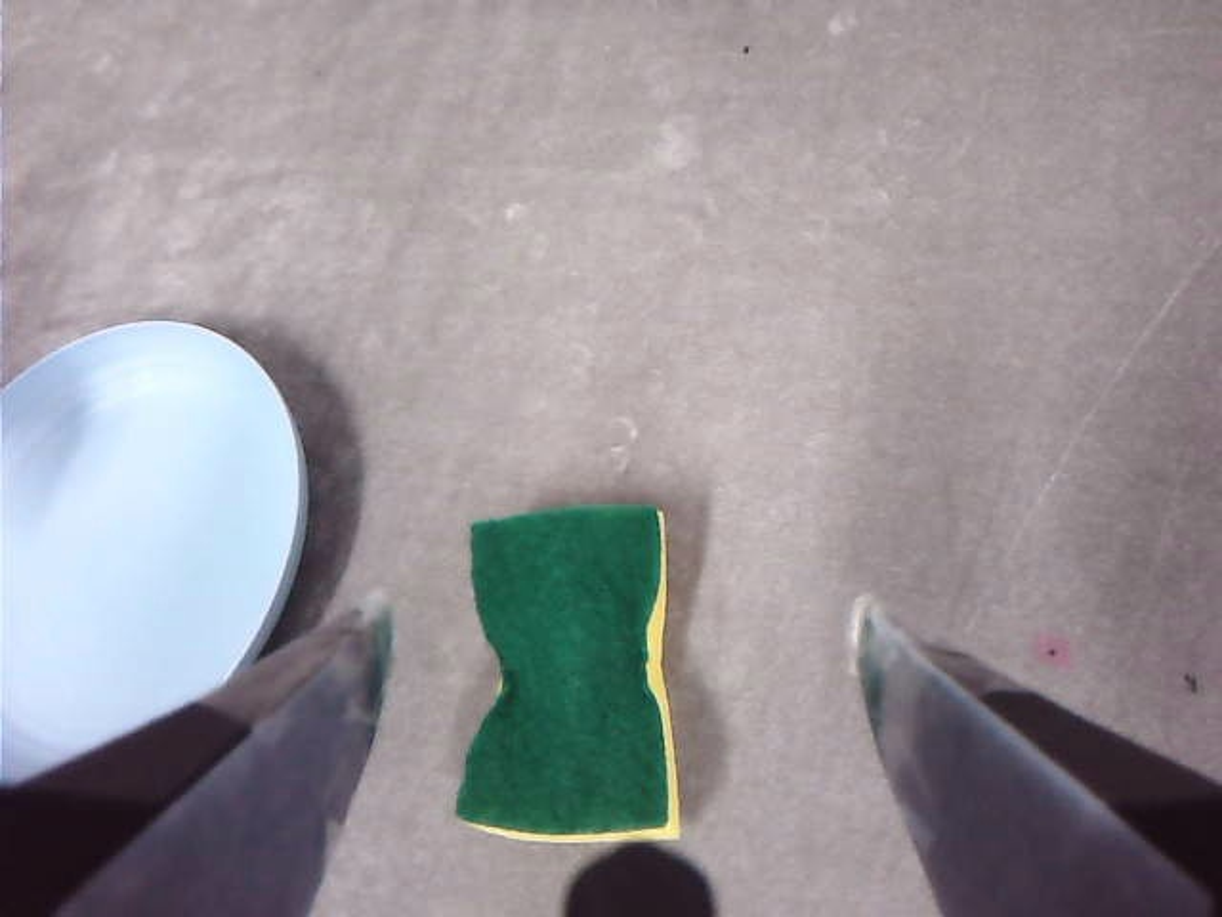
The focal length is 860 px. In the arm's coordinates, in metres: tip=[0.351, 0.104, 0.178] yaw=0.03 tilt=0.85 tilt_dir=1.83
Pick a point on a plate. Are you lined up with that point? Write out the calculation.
Plate: at (155, 478)
Spot straight below the gripper: (746, 753)
Offset right in the picture: about -0.250 m
Offset up in the picture: about 0.118 m
Picture right, in the arm's axes = (cos(yaw), sin(yaw)) = (cos(0.03), sin(0.03)) = (1.000, 0.030)
Picture up, in the arm's axes = (-sin(yaw), cos(yaw)) = (-0.030, 1.000)
Move = offset right * picture right + offset up * picture up = -0.250 * (1.000, 0.030) + 0.118 * (-0.030, 1.000) = (-0.254, 0.110) m
Target = tip + move = (0.351, 0.104) + (-0.254, 0.110) = (0.097, 0.214) m
Distance to move = sqrt((-0.254)^2 + 0.110^2) = 0.277 m
Lined up (within 0.02 m)? 0.277 >= 0.02, so no
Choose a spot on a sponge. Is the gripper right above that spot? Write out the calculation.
Sponge: at (569, 759)
Spot straight below the gripper: (746, 753)
Offset right in the picture: about -0.049 m
Offset up in the picture: about -0.005 m
Picture right, in the arm's axes = (cos(yaw), sin(yaw)) = (cos(0.03), sin(0.03)) = (1.000, 0.030)
Picture up, in the arm's axes = (-sin(yaw), cos(yaw)) = (-0.030, 1.000)
Move = offset right * picture right + offset up * picture up = -0.049 * (1.000, 0.030) + (-0.005) * (-0.030, 1.000) = (-0.049, -0.006) m
Target = tip + move = (0.351, 0.104) + (-0.049, -0.006) = (0.302, 0.098) m
Distance to move = sqrt((-0.049)^2 + (-0.006)^2) = 0.049 m
Lined up (within 0.02 m)? 0.049 >= 0.02, so no
